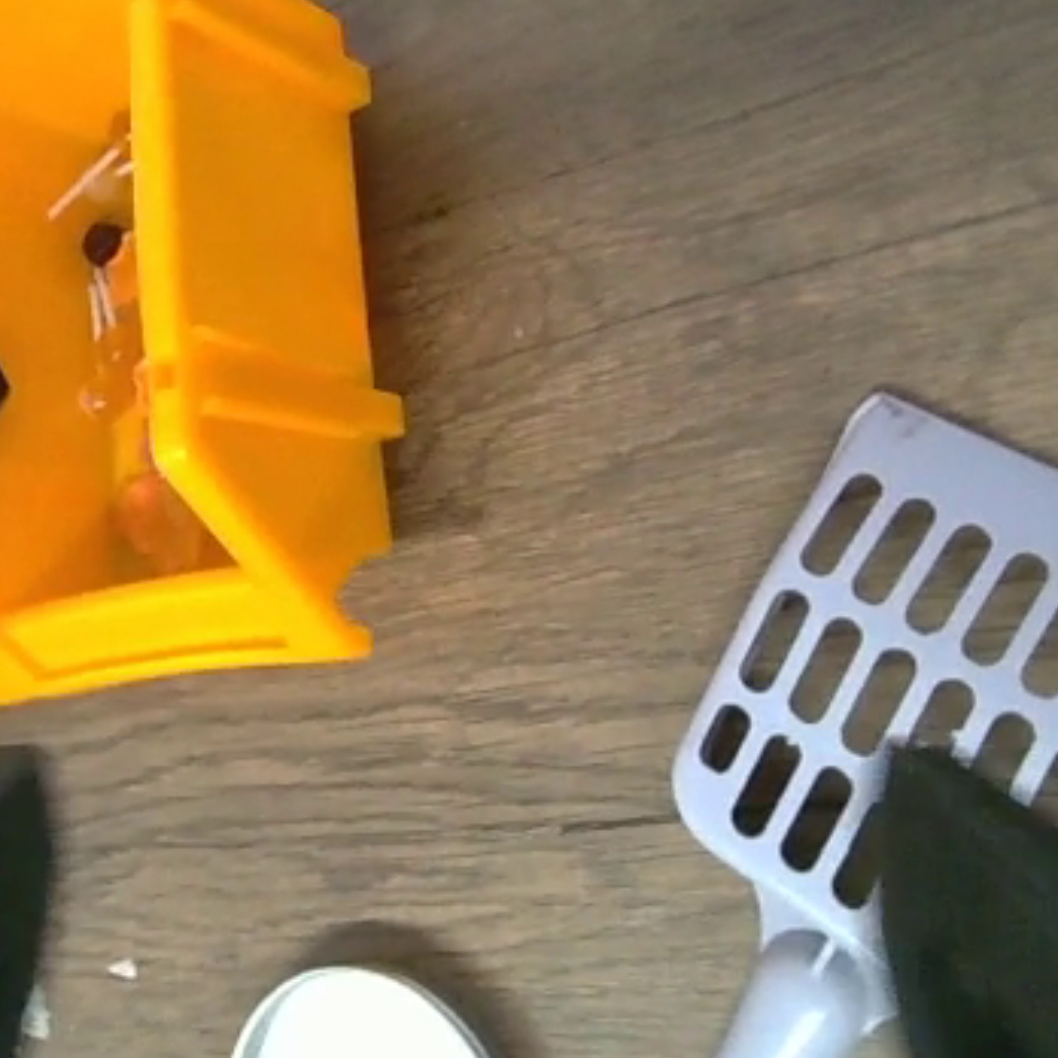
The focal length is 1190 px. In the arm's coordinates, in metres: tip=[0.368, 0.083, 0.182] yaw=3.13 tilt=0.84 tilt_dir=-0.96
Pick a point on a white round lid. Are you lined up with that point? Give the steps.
White round lid: pixel (348, 1041)
Spot straight below the gripper: (900, 720)
Offset right in the picture ≈ -0.140 m
Offset up in the picture ≈ -0.083 m
Picture right, in the arm's axes = (cos(yaw), sin(yaw)) = (cos(3.13), sin(3.13)) = (-1.000, 0.012)
Picture up, in the arm's axes = (-sin(yaw), cos(yaw)) = (-0.012, -1.000)
Move = offset right * picture right + offset up * picture up = -0.140 * (-1.000, 0.012) + (-0.083) * (-0.012, -1.000) = (0.141, 0.081) m
Goal = tip + move = (0.368, 0.083) + (0.141, 0.081) = (0.509, 0.164) m
Distance to move = sqrt(0.141^2 + 0.081^2) = 0.163 m
Lined up (within 0.02 m)? 0.163 >= 0.02, so no
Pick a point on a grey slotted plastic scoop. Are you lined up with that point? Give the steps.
Grey slotted plastic scoop: pixel (965, 600)
Spot straight below the gripper: (900, 720)
Offset right in the picture ≈ 0.014 m
Offset up in the picture ≈ 0.021 m
Picture right, in the arm's axes = (cos(yaw), sin(yaw)) = (cos(3.13), sin(3.13)) = (-1.000, 0.012)
Picture up, in the arm's axes = (-sin(yaw), cos(yaw)) = (-0.012, -1.000)
Move = offset right * picture right + offset up * picture up = 0.014 * (-1.000, 0.012) + 0.021 * (-0.012, -1.000) = (-0.014, -0.021) m
Goal = tip + move = (0.368, 0.083) + (-0.014, -0.021) = (0.354, 0.062) m
Distance to move = sqrt((-0.014)^2 + (-0.021)^2) = 0.025 m
Lined up (within 0.02 m)? 0.025 >= 0.02, so no
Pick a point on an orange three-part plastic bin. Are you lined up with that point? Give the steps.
Orange three-part plastic bin: pixel (44, 107)
Spot straight below the gripper: (900, 720)
Offset right in the picture ≈ -0.220 m
Offset up in the picture ≈ 0.165 m
Picture right, in the arm's axes = (cos(yaw), sin(yaw)) = (cos(3.13), sin(3.13)) = (-1.000, 0.012)
Picture up, in the arm's axes = (-sin(yaw), cos(yaw)) = (-0.012, -1.000)
Move = offset right * picture right + offset up * picture up = -0.220 * (-1.000, 0.012) + 0.165 * (-0.012, -1.000) = (0.218, -0.168) m
Goal = tip + move = (0.368, 0.083) + (0.218, -0.168) = (0.586, -0.085) m
Distance to move = sqrt(0.218^2 + (-0.168)^2) = 0.275 m
Lined up (within 0.02 m)? 0.275 >= 0.02, so no
